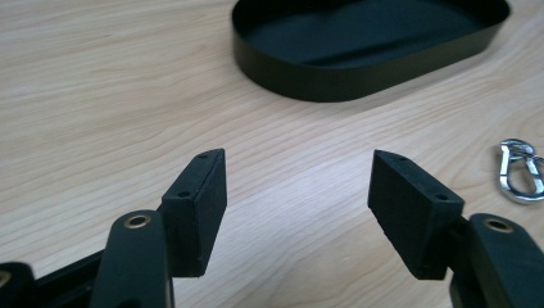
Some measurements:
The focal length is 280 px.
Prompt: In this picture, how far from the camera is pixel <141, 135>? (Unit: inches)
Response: Pixel <141, 135> sits about 7.4 inches away.

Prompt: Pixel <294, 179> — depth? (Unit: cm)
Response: About 17.0 centimetres from the camera.

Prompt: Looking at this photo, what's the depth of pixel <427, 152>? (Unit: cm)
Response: It's roughly 18.8 centimetres from the lens.

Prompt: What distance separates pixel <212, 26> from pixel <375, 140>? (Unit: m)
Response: Estimated: 0.205 metres.

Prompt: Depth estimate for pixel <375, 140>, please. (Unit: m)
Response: About 0.193 metres from the camera.

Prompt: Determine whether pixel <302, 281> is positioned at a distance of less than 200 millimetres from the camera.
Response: yes

